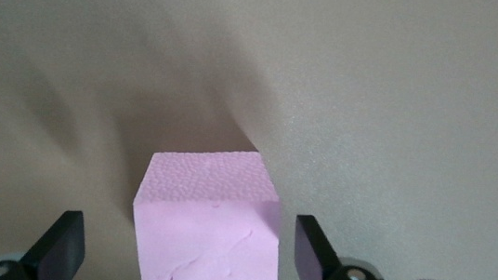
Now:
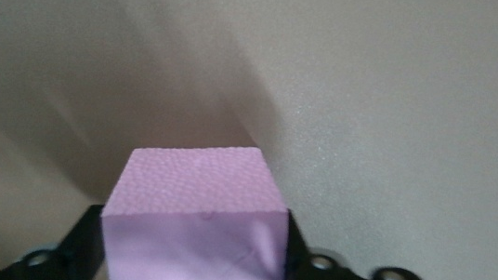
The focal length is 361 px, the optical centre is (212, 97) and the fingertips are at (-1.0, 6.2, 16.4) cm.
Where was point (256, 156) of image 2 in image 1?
[256, 159]
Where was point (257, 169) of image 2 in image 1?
[257, 169]
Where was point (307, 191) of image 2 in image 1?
[301, 189]
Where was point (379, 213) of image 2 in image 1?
[364, 209]
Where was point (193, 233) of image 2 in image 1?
[205, 218]
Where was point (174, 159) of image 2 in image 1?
[187, 161]
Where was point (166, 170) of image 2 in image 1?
[182, 170]
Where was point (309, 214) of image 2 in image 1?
[303, 209]
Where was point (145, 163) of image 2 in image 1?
[164, 164]
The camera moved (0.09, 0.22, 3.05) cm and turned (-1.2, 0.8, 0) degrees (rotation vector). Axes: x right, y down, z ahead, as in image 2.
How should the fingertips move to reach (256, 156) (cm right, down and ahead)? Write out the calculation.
Same point in image 1: (256, 159)
Lens distortion: small
Corrected for the turn = (256, 159) rotated by (1.2, -0.8, 0) degrees = (251, 151)
Shift in x = 251 − 256 = -5 px, too small to triangulate
Depth by eye ≈ 15.8 cm
Right of the camera = (x − centre x) × depth / focal length = (256 − 212) × 15.8 / 361 = 1.9 cm
Down from the camera = (y − centre y) × depth / focal length = (156 − 97) × 15.8 / 361 = 2.6 cm
Offset = (right, down, depth) − fingertips = (1.9, 2.6, 15.8) − (-1.0, 6.2, 16.4) = (2.9, -3.6, -0.6) cm
Between the fingers? no
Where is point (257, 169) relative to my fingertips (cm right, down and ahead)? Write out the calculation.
Same point in image 1: (257, 169)
Lens distortion: small
Corrected for the turn = (257, 169) rotated by (1.2, -0.8, 0) degrees = (252, 161)
Shift in y = 161 − 169 = -8 px, too small to triangulate
Depth by eye ≈ 14.4 cm
Right of the camera = (x − centre x) × depth / focal length = (257 − 212) × 14.4 / 361 = 1.8 cm
Down from the camera = (y − centre y) × depth / focal length = (169 − 97) × 14.4 / 361 = 2.9 cm
Offset = (right, down, depth) − fingertips = (1.8, 2.9, 14.4) − (-1.0, 6.2, 16.4) = (2.8, -3.3, -2.0) cm
Between the fingers? no
